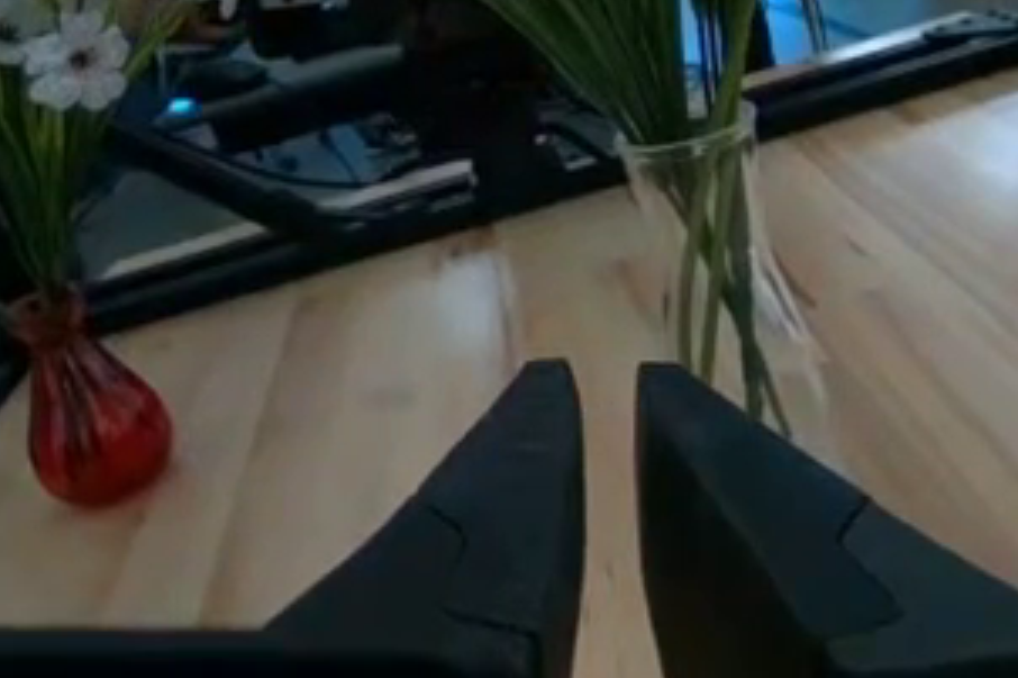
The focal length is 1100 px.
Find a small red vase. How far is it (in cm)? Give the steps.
Position in the image: (99, 416)
Edge pixels: (80, 299), (109, 499)
Size in pixels = sqrt((109 - 80)^2 + (499 - 299)^2) = 202 px
Physical size: about 9.7 cm
Depth = focal length * physical size / size in pixels = 1100 * 9.7 / 202 = 52.8 cm
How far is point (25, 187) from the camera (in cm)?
47.2
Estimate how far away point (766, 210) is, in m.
0.64
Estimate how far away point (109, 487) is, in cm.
52.5
